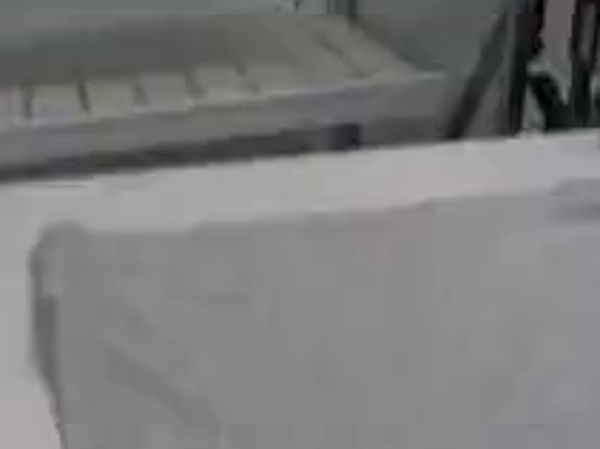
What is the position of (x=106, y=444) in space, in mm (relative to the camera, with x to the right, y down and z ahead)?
(-65, 74, 305)

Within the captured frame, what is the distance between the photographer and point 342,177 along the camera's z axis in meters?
0.564

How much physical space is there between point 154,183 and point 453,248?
0.627ft

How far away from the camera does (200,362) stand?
0.356 meters

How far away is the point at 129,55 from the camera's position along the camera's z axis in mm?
1140

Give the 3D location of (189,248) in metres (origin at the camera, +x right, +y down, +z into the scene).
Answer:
(-0.053, 0.012, 0.442)

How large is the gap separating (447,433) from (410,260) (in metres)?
0.131

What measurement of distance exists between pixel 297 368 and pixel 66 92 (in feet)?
2.365

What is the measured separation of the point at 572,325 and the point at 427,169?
0.650 ft

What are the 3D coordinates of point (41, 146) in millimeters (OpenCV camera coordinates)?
(-251, -76, 893)

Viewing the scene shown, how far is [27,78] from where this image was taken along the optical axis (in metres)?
1.055

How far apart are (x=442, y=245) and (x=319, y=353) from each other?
0.115 meters

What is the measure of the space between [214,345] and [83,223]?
0.167 meters

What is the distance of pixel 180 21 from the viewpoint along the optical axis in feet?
4.158

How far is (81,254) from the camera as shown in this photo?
0.430 metres

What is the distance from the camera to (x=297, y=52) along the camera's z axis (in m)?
1.134

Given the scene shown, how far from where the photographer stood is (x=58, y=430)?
324 millimetres

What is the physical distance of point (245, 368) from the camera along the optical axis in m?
0.354
